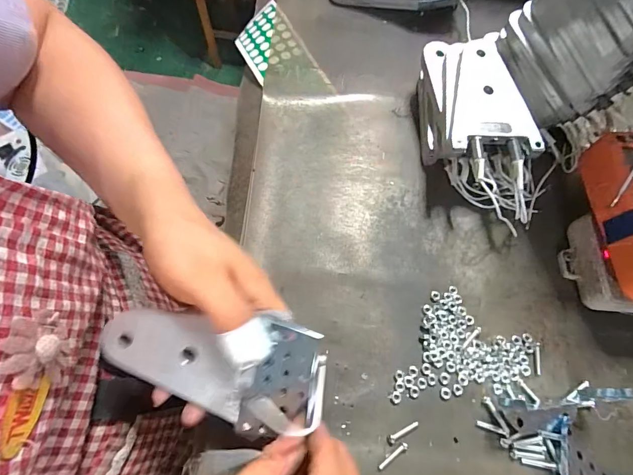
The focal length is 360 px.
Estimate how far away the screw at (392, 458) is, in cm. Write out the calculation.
Edge pixels: (377, 469), (407, 444)
Actual size ~ 2.5 cm
Size in pixels = sqrt((407 - 377)**2 + (469 - 444)**2) = 39 px
Depth = focal length * actual size / size in pixels = 360 * 2.5 / 39 = 23.1 cm
